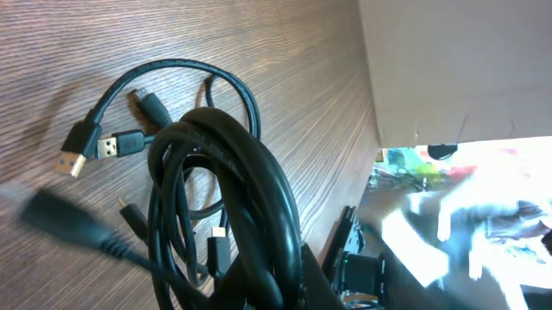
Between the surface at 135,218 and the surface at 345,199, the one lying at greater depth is the surface at 345,199.
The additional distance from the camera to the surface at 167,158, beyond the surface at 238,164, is 34 mm.
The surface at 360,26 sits 752 mm from the camera.
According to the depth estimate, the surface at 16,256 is 149 mm from the camera.
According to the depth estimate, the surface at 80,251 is 175 mm from the camera.
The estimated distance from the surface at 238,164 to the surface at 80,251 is 160 mm.
